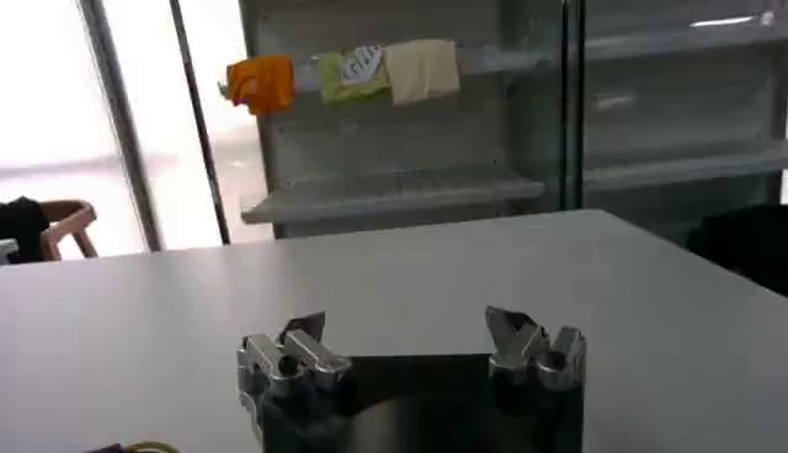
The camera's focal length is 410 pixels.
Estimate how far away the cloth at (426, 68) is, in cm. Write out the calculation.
True size ≈ 18.4 cm
Opposite edges: (390, 76), (456, 63)
Apparent size = √((456 − 390)² + (76 − 63)²) = 67 px
Distance = focal length × true size / apparent size = 410 × 18.4 / 67 = 112.6 cm
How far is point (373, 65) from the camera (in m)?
1.106
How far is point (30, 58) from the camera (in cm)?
170.3
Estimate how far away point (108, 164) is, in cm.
182.3
